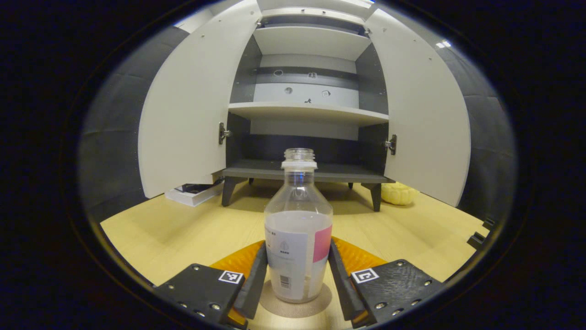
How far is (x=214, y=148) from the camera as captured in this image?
0.326 m

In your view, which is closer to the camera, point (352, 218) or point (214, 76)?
point (214, 76)

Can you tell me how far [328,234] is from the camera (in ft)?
0.339

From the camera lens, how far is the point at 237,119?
44.1cm

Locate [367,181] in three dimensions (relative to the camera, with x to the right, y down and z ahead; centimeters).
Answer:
(19.9, 4.0, 35.4)

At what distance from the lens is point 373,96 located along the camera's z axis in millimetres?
428

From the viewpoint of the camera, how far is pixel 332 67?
0.540 m

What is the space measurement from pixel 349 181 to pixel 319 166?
14.9 centimetres

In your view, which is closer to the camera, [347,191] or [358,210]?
[358,210]

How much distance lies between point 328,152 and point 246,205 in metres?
0.395

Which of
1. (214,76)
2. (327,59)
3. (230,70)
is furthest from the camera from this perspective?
(327,59)

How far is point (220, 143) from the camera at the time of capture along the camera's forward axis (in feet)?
1.134

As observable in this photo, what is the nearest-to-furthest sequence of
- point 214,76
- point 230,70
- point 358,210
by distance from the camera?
point 214,76
point 230,70
point 358,210

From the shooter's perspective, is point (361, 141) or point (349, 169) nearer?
point (349, 169)

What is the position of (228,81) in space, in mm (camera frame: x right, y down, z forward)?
(-186, -281, 322)

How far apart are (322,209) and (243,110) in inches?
15.04

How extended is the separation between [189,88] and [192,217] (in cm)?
37.4

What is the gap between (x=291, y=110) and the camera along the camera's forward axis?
1.198 ft

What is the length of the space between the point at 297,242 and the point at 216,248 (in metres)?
0.251

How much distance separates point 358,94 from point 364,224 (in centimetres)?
62.9

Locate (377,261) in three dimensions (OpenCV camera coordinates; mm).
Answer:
(64, 81, 75)

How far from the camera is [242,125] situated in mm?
495

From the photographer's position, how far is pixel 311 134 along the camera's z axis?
58.9 cm
